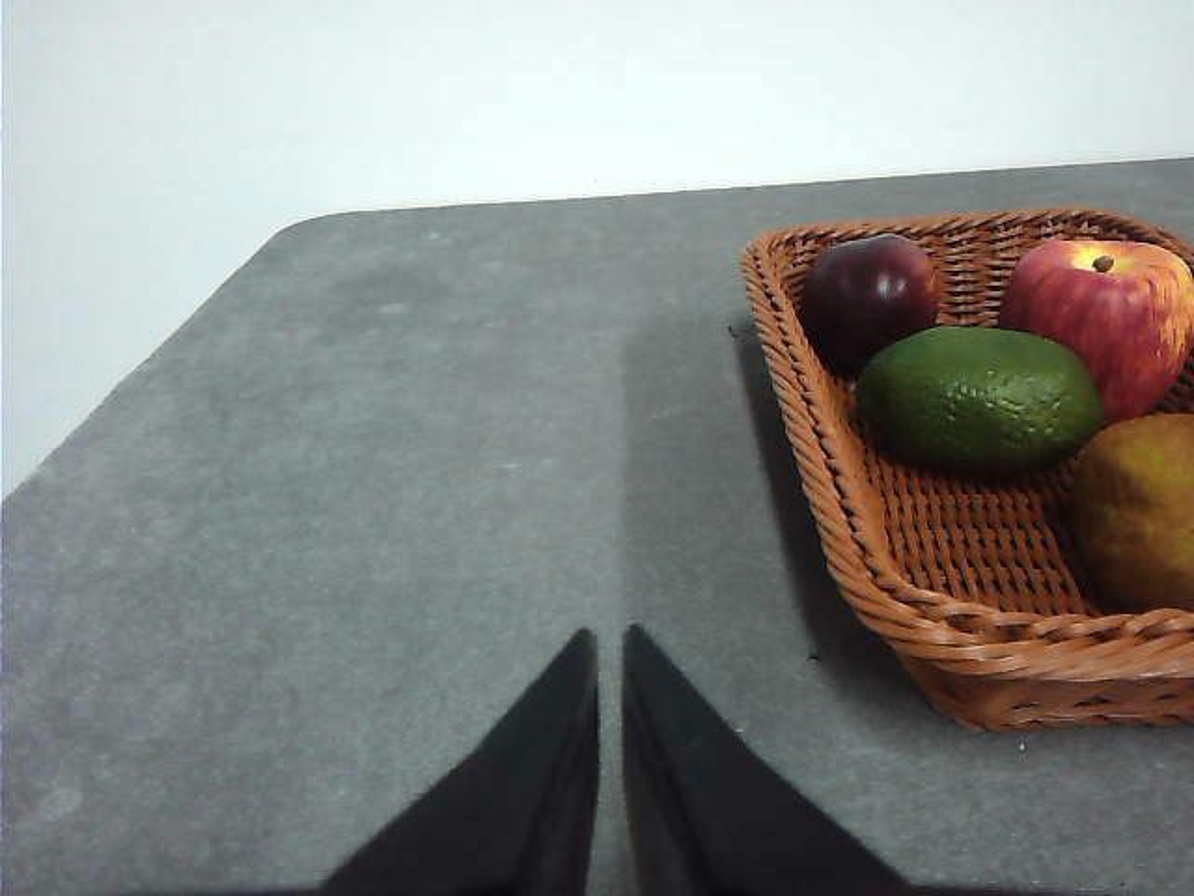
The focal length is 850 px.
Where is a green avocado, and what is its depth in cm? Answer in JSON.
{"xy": [956, 400], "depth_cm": 29.6}
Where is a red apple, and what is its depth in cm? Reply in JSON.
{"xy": [1112, 299], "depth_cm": 31.4}
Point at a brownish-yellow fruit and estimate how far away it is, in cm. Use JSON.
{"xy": [1133, 475], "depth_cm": 24.8}
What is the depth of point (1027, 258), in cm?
34.8
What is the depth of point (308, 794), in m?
0.240
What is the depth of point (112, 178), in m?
0.699
